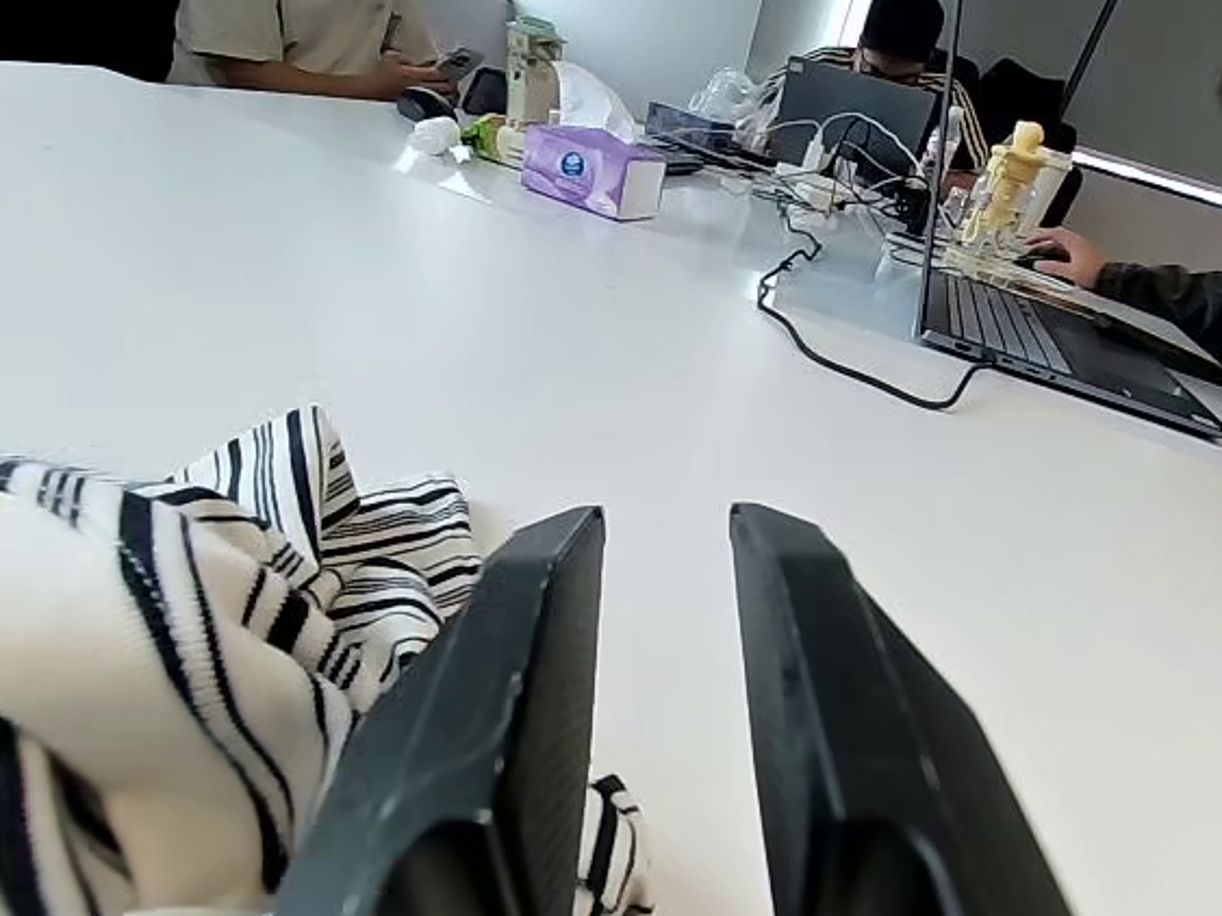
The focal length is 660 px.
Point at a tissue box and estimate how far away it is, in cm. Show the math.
Location: (589, 170)
Opposite edges: (527, 146), (660, 192)
Size in the image = √((660 − 527)² + (192 − 146)²) = 141 px
Real size ≈ 14.9 cm
Depth = focal length × real size ÷ size in the image = 660 × 14.9 ÷ 141 = 69.7 cm
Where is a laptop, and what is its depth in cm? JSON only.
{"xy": [1066, 357], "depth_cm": 62.0}
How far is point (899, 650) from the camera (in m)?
0.065
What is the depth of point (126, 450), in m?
0.219
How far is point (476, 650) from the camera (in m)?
0.063
